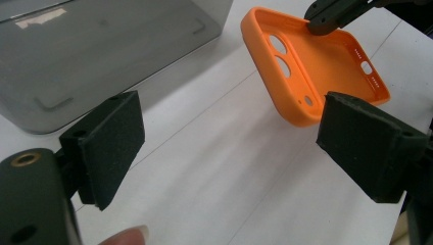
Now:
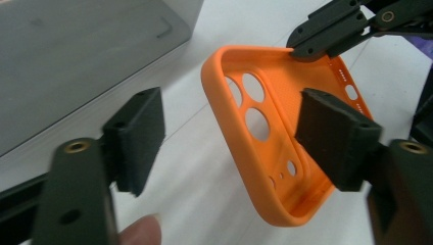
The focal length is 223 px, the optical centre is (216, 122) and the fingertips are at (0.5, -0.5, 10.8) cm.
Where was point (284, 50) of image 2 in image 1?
[302, 20]
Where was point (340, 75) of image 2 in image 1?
[355, 53]
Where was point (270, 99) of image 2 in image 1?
[290, 54]
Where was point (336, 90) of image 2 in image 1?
[351, 67]
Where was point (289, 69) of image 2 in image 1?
[307, 39]
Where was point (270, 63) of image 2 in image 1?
[291, 31]
